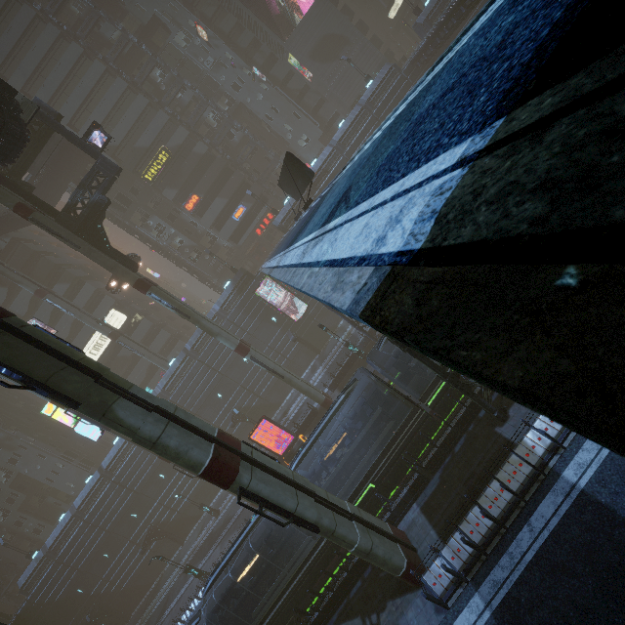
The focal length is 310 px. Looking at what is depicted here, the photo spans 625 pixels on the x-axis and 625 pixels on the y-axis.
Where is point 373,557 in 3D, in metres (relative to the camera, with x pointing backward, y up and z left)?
(-12.02, -9.41, -2.35)

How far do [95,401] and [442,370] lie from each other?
493 inches

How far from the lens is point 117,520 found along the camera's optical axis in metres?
38.5

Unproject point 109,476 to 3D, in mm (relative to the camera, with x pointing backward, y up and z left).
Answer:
(-38031, -19907, 24661)

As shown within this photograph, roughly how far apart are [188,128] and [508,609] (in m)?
54.7

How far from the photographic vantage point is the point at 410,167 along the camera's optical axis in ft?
7.79

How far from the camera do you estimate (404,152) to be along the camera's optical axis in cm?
295

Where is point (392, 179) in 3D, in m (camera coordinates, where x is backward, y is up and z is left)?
(-2.71, 1.15, -0.69)

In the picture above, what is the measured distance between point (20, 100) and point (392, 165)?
88.3 ft

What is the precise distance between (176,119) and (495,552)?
53.6 metres

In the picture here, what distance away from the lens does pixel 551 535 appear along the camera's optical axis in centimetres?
1022

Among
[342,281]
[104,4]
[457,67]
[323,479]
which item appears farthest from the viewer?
[104,4]

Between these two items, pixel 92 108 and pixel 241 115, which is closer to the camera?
pixel 92 108

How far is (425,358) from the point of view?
12727 mm

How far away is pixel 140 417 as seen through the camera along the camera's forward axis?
33.0 feet

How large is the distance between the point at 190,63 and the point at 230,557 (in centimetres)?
5707

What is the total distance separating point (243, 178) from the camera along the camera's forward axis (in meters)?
44.7

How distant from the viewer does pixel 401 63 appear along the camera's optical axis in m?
50.7

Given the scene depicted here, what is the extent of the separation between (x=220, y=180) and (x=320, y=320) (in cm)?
2487

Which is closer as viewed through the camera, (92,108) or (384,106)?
(384,106)

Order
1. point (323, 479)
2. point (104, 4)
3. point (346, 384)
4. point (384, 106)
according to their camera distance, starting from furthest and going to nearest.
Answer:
point (104, 4) > point (384, 106) > point (346, 384) > point (323, 479)

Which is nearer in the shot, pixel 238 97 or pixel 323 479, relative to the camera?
pixel 323 479

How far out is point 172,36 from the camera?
43312mm
